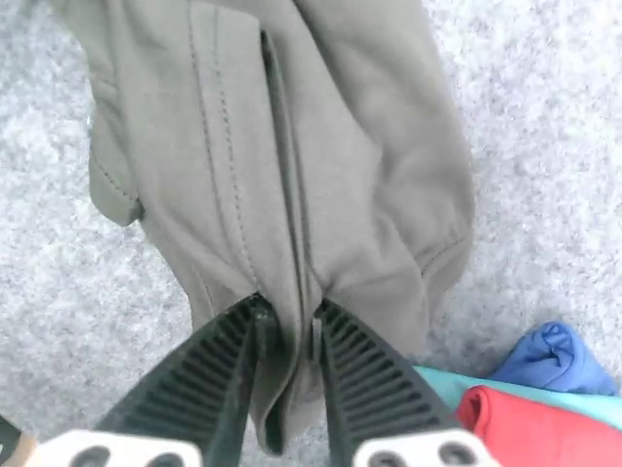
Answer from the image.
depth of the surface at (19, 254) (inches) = 7.1
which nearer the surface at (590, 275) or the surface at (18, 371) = surface at (18, 371)
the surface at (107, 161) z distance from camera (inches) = 6.5
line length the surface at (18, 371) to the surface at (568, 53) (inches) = 11.4
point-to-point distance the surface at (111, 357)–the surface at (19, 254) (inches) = 2.2
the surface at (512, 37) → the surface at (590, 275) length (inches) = 5.3
